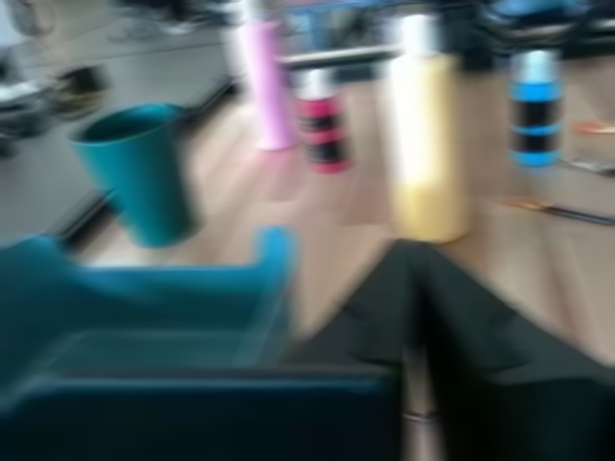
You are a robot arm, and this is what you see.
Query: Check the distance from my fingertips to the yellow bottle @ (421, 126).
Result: I'd put it at 23.9 centimetres.
